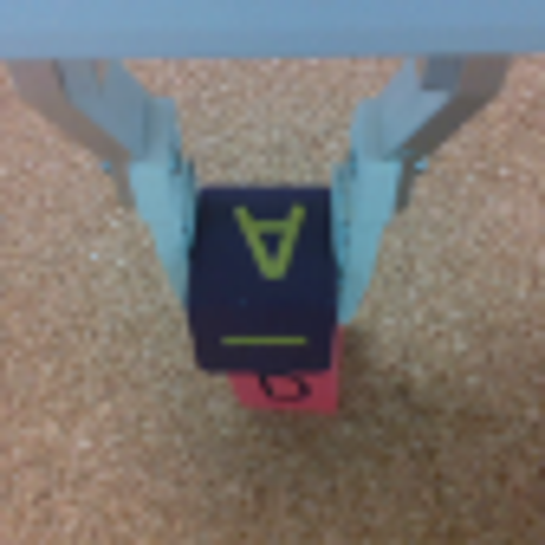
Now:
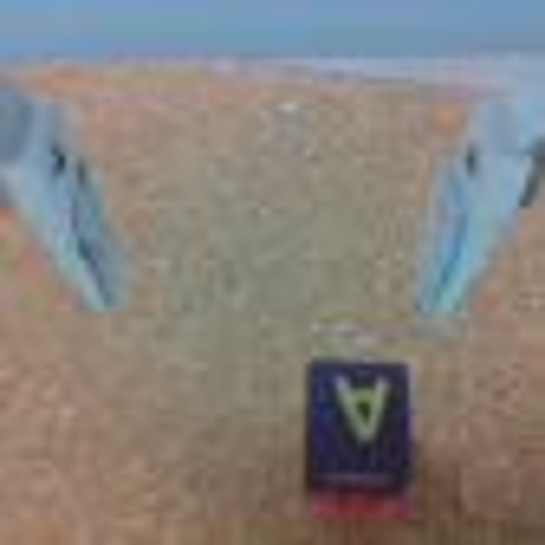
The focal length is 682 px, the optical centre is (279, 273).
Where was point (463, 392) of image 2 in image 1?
[419, 274]
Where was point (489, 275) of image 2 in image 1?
[453, 147]
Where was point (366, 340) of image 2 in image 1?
hidden
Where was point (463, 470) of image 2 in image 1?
[415, 357]
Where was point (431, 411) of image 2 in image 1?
[381, 296]
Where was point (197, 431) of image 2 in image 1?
[116, 331]
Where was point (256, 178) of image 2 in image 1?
[194, 62]
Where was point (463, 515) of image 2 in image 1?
[413, 405]
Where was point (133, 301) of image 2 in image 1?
[51, 199]
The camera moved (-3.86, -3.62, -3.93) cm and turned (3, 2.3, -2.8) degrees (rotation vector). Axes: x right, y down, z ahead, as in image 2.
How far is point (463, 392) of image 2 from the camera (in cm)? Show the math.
In image 1: (419, 274)
Lens distortion: small
Corrected for the turn = (419, 274) rotated by (-3, -2.3, 2.8) degrees = (390, 316)
Shift in y = 316 - 392 = -76 px
Pixels from centre = 316 - 273 = 43 px
Depth = (focal length * move down - pixels from centre * move ahead) / shift = (682 * (-3.62) - 43 * (-3.93)) / (-76) = (-2468.84 - (-168.99)) / (-76) = -2299.85 / (-76) = 30.3 cm
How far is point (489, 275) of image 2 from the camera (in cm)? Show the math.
In image 1: (453, 147)
Lens distortion: small
Corrected for the turn = (453, 147) rotated by (-3, -2.3, 2.8) degrees = (428, 192)
Shift in y = 192 - 275 = -83 px
Pixels from centre = 192 - 273 = -81 px
Depth = (focal length * move down - pixels from centre * move ahead) / shift = (682 * (-3.62) - (-81) * (-3.93)) / (-83) = (-2468.84 - 318.33) / (-83) = -2787.17 / (-83) = 33.6 cm
